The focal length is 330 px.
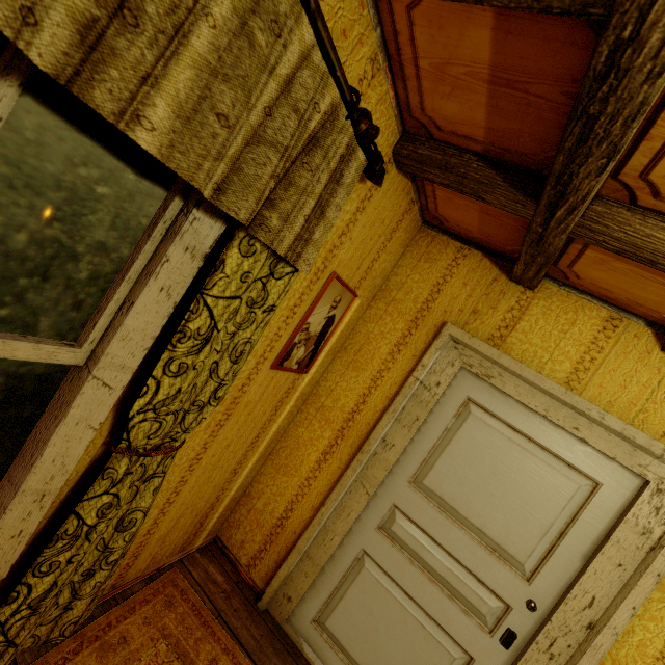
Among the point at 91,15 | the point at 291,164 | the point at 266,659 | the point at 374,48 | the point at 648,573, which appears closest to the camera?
the point at 91,15

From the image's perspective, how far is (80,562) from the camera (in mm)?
1288

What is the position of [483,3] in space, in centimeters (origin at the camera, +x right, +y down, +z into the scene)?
(37, -80, 81)

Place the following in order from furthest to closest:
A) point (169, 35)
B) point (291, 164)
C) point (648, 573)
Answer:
point (648, 573) > point (291, 164) > point (169, 35)

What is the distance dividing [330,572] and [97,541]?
5.11 feet

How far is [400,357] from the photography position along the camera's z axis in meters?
2.32

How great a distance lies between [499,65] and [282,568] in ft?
9.52

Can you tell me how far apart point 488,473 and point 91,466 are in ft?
6.75

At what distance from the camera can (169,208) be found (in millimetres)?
997

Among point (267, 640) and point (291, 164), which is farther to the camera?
point (267, 640)

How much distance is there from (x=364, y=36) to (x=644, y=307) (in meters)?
1.89

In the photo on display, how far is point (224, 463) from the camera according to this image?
80.8 inches

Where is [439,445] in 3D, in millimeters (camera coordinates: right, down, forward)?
(703, 744, 2193)

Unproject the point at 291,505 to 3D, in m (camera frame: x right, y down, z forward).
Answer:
(-0.30, 1.25, 2.41)

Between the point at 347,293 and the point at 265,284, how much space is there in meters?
0.90

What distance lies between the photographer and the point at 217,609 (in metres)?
2.13

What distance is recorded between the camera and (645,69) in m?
0.72

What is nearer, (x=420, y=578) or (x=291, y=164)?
(x=291, y=164)

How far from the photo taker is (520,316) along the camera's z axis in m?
2.10

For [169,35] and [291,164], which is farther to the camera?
[291,164]

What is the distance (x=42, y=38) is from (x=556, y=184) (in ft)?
4.60

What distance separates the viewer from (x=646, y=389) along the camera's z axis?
181 cm

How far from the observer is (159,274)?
3.35ft
